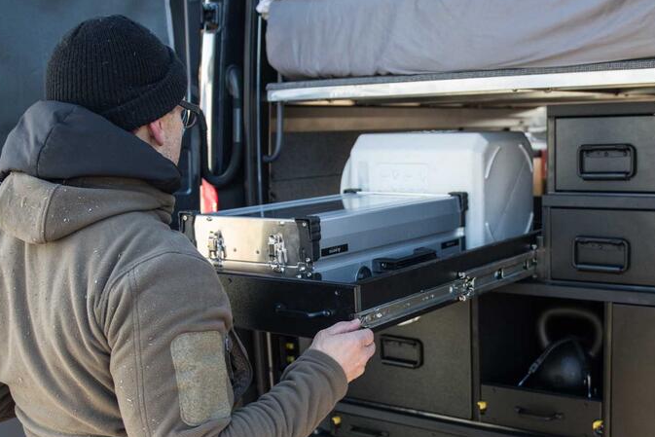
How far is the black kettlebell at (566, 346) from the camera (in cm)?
268.9
